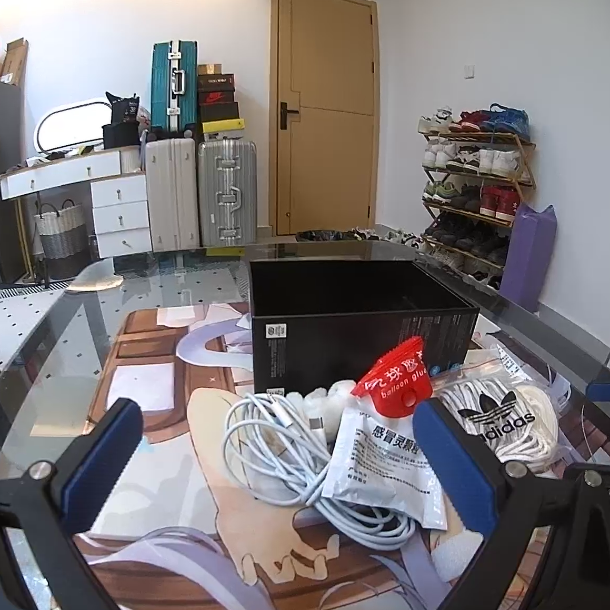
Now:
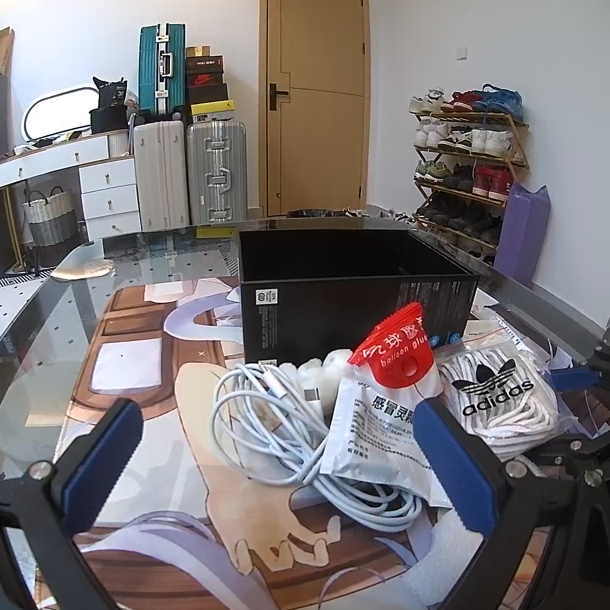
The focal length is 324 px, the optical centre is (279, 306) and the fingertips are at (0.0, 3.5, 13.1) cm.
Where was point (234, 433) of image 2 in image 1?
[243, 456]
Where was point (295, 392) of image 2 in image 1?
[301, 422]
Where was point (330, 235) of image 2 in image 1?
[337, 266]
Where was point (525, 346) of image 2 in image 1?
[524, 373]
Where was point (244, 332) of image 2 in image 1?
[254, 362]
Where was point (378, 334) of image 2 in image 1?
[380, 367]
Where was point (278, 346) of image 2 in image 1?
[286, 375]
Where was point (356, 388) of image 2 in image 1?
[358, 418]
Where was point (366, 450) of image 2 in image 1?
[365, 476]
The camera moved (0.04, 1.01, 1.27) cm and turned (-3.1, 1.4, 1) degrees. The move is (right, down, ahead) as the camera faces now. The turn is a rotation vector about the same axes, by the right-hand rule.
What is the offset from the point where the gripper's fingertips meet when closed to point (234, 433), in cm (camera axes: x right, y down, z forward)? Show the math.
Same point in image 1: (243, 456)
Lens distortion: too large to triangulate
Depth by eye ≈ 17.7 cm
Right of the camera ≈ -2.6 cm
Down from the camera ≈ 7.4 cm
Offset = (right, down, depth) - fingertips = (-2.6, 7.4, 17.7) - (0.0, 3.5, 13.1) = (-2.6, 3.9, 4.6) cm
Would the fingertips close on that exact spot? no
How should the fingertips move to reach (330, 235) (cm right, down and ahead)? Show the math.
Same point in image 1: (337, 266)
Lens distortion: too large to triangulate
Depth by eye ≈ 30.1 cm
Right of the camera ≈ 4.9 cm
Down from the camera ≈ -6.7 cm
Offset = (right, down, depth) - fingertips = (4.9, -6.7, 30.1) - (0.0, 3.5, 13.1) = (4.9, -10.2, 17.0) cm
Would the fingertips close on that exact spot? no
